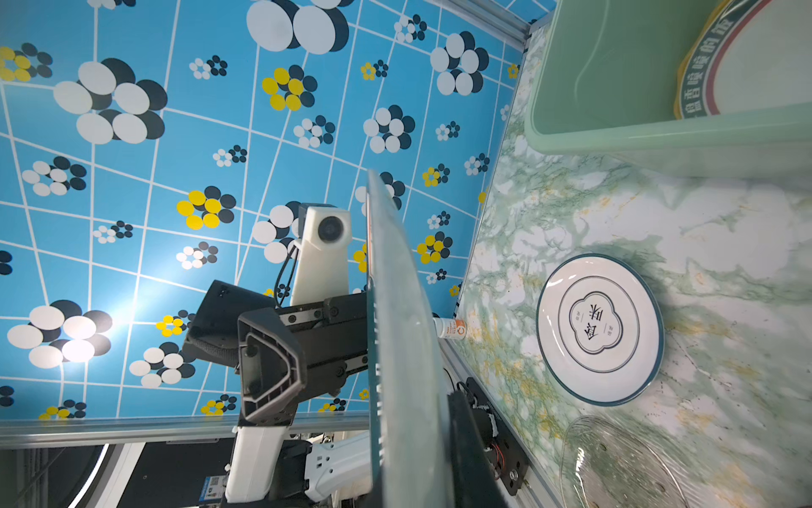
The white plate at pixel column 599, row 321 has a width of 0.17 meters.
